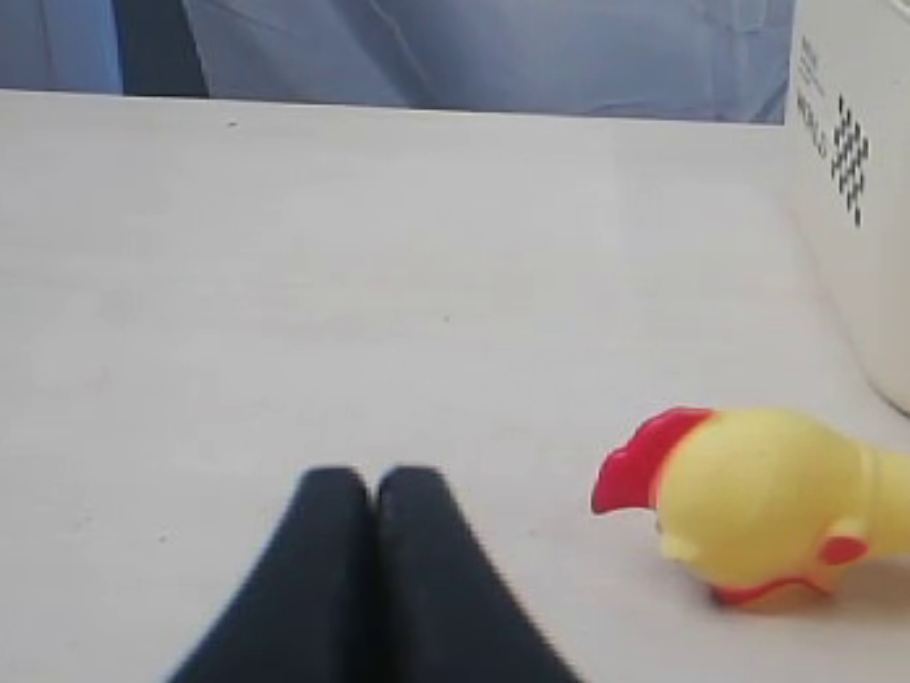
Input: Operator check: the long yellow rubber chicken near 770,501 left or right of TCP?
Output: right
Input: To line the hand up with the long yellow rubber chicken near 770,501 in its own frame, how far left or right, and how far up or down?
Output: 0.11 meters right, then 0.12 meters down
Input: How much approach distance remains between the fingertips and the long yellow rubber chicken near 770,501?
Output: 0.20 meters
